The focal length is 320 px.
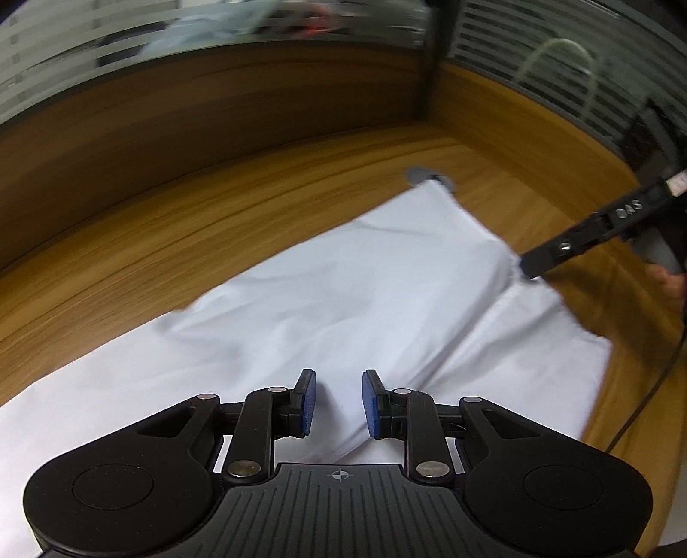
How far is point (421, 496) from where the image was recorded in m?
0.05

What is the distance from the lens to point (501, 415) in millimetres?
83

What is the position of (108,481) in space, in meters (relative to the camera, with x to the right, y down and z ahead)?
(-0.048, 0.038, 0.045)

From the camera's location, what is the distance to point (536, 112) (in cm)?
32.3

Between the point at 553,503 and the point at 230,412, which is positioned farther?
the point at 230,412

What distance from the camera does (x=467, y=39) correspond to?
332 millimetres

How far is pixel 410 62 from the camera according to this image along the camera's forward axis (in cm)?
37.7

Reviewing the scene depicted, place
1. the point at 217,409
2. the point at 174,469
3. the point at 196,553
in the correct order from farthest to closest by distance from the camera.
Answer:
the point at 217,409 > the point at 174,469 > the point at 196,553

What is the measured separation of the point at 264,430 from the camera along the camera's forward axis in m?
0.08

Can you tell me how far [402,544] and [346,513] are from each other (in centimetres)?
1.2

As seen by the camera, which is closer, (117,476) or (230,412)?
(117,476)

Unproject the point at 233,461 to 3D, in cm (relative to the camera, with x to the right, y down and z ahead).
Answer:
(-2.4, 3.7, 6.2)

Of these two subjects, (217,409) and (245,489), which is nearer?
(245,489)

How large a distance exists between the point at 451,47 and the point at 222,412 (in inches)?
20.83

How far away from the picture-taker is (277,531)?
42mm

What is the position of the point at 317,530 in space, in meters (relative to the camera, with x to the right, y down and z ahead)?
(-0.004, 0.039, 0.043)

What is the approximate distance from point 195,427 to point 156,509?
0.03 meters

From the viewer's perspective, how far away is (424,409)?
0.295 ft

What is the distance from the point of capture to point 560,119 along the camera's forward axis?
302 mm

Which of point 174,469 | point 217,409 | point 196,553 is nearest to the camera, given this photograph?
point 196,553

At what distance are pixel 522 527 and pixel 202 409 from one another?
0.09m

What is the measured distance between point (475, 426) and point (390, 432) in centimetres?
3.2
